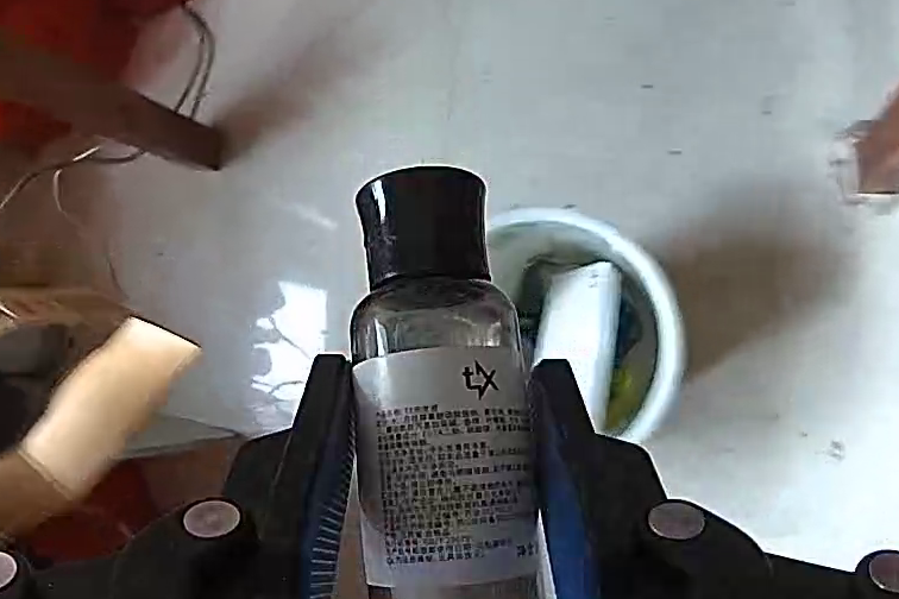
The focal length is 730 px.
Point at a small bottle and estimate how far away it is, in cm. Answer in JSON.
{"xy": [442, 443], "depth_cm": 9.4}
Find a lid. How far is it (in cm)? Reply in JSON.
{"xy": [423, 218], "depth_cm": 11.4}
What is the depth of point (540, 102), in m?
0.671
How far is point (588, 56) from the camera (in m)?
0.665
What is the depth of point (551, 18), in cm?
68.4
